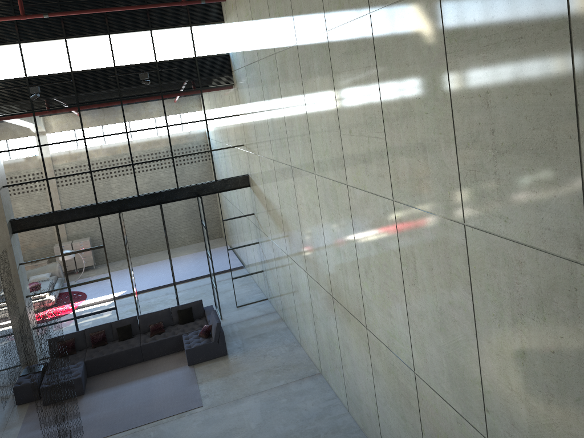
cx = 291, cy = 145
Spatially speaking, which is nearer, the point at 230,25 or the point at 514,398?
the point at 514,398

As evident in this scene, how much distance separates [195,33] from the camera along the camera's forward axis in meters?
13.9

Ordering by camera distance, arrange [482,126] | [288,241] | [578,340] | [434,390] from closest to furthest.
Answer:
[578,340], [482,126], [434,390], [288,241]

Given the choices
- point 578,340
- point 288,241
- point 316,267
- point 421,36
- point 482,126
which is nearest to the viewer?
point 578,340

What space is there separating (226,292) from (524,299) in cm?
1300

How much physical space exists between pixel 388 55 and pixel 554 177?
8.26 ft

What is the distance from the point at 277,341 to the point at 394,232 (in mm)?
7344

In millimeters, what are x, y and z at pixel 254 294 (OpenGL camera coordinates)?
(-1131, -4434, -14923)

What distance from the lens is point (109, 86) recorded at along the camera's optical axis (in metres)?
13.3

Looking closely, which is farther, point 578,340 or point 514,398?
point 514,398

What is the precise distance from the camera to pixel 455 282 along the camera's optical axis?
5.18m

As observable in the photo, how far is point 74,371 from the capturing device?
11533 mm

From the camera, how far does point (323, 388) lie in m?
10.2

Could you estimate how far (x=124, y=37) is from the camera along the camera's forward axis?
13389 millimetres

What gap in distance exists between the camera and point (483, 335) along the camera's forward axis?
4863mm

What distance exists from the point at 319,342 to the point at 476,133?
744 centimetres

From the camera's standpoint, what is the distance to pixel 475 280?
484cm

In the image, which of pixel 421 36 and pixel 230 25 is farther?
pixel 230 25

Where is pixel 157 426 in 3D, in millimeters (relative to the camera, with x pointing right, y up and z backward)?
(-2623, -5477, -9775)

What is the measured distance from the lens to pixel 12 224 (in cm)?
1285

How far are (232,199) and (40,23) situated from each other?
22.5 ft

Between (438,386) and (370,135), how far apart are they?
311 centimetres

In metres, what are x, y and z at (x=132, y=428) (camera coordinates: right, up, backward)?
(-3.14, -5.54, -9.82)
